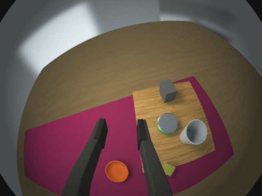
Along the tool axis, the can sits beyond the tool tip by 152mm.
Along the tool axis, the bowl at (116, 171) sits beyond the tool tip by 19mm.
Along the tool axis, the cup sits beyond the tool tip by 101mm.
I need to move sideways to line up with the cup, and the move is 264mm right.
